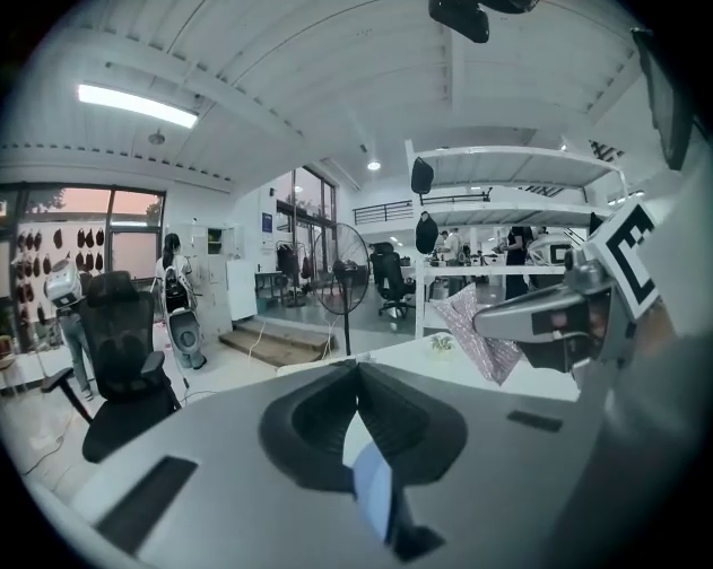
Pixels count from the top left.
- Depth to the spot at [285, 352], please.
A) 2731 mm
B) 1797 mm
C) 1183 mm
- B
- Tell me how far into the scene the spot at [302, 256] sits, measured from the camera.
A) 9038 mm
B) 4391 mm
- B
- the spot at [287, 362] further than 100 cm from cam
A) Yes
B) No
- A
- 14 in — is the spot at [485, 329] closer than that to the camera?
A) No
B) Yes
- B
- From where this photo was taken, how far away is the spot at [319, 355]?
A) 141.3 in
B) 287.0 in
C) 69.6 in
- C
